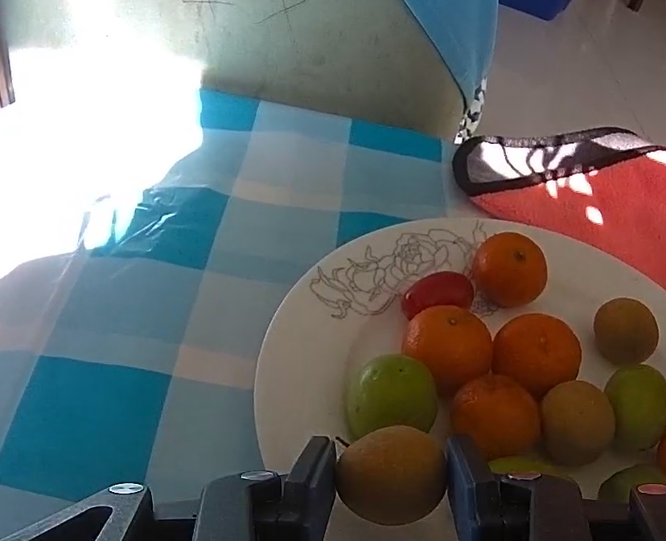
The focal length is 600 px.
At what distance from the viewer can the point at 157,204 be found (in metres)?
0.286

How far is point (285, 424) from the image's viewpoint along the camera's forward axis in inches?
7.47

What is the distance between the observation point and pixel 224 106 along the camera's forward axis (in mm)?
350

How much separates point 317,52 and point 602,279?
0.676 feet

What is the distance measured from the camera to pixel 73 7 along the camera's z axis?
12.95 inches

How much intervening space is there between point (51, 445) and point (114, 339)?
0.168 feet

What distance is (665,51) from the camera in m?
1.618

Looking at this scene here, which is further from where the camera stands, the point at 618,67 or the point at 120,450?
the point at 618,67

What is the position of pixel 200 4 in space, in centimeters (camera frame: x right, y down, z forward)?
(-8.1, -15.7, 32.5)

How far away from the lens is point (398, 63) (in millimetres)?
338

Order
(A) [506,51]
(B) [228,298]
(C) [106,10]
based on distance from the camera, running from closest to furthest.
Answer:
(B) [228,298] < (C) [106,10] < (A) [506,51]

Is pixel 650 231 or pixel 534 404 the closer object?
pixel 534 404

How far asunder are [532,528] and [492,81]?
1.240 meters

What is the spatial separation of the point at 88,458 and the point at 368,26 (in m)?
0.266

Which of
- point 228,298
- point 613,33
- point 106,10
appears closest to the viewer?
point 228,298

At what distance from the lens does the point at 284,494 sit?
0.350ft

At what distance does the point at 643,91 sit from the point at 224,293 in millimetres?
1426

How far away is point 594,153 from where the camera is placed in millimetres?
323

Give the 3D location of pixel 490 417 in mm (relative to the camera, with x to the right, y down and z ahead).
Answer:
(50, 47, 182)

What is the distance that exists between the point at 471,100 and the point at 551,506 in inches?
12.77

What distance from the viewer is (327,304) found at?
23.2 cm

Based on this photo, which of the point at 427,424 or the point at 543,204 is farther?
the point at 543,204

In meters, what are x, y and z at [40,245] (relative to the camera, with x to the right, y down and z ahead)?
(-0.138, -0.013, 0.259)
